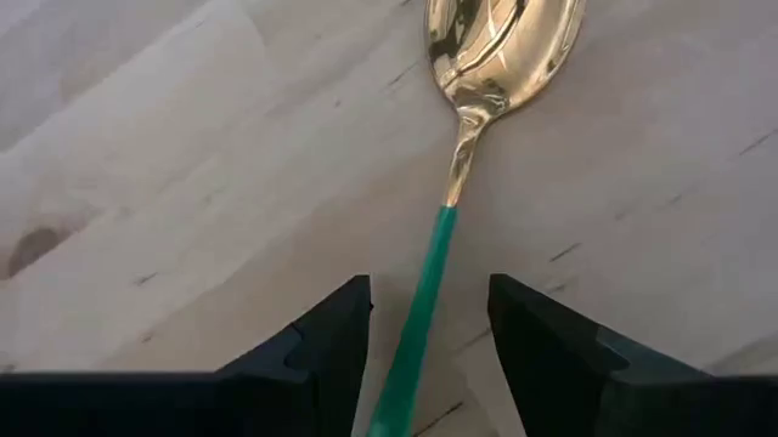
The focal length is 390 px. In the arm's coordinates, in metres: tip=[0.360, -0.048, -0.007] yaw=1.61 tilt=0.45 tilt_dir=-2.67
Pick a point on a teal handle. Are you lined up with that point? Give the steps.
Teal handle: at (428, 273)
Going straight down, the gripper lands at: (428, 289)
Error right in the picture ≈ -0.001 m
Error up in the picture ≈ 0.005 m
Picture right, in the arm's axes = (cos(yaw), sin(yaw)) = (cos(1.61), sin(1.61)) = (-0.039, 0.999)
Picture up, in the arm's axes = (-sin(yaw), cos(yaw)) = (-0.999, -0.039)
Move = error right · picture right + error up · picture up = -0.001 · (-0.039, 0.999) + 0.005 · (-0.999, -0.039) = (-0.005, -0.001) m
Goal = tip + move = (0.360, -0.048) + (-0.005, -0.001) = (0.355, -0.049) m
Length of the move = √((-0.005)² + (-0.001)²) = 0.005 m
Lined up (within 0.02 m)? 0.005 < 0.02, so yes
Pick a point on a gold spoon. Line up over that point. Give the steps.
Gold spoon: at (494, 61)
Going straight down, the gripper lands at: (428, 289)
Error right in the picture ≈ 0.019 m
Error up in the picture ≈ 0.064 m
Picture right, in the arm's axes = (cos(yaw), sin(yaw)) = (cos(1.61), sin(1.61)) = (-0.039, 0.999)
Picture up, in the arm's axes = (-sin(yaw), cos(yaw)) = (-0.999, -0.039)
Move = error right · picture right + error up · picture up = 0.019 · (-0.039, 0.999) + 0.064 · (-0.999, -0.039) = (-0.065, 0.016) m
Goal = tip + move = (0.360, -0.048) + (-0.065, 0.016) = (0.295, -0.032) m
Length of the move = √((-0.065)² + 0.016²) = 0.067 m
Lined up before moving (within 0.02 m)? 0.067 ≥ 0.02, so no
